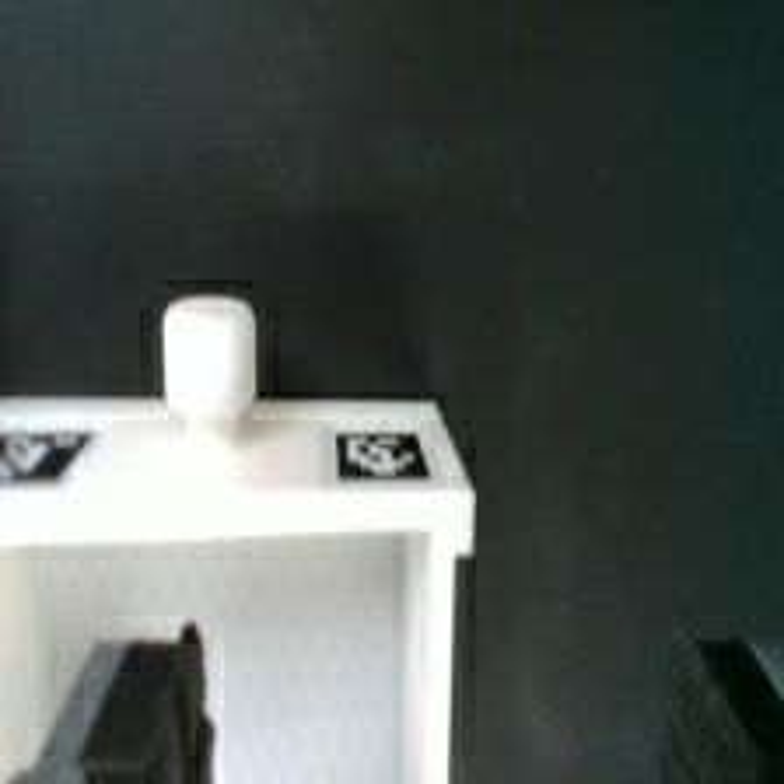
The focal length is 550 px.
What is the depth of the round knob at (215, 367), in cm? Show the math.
Physical span ≈ 1.8 cm
Edge pixels: (166, 367), (253, 367)
Apparent span = 253 − 166 = 87 px
Depth = focal length × physical span ÷ apparent span = 550 × 1.8 ÷ 87 = 11.4 cm
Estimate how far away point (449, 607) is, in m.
0.118
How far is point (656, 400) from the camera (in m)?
0.165
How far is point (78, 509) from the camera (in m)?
0.105
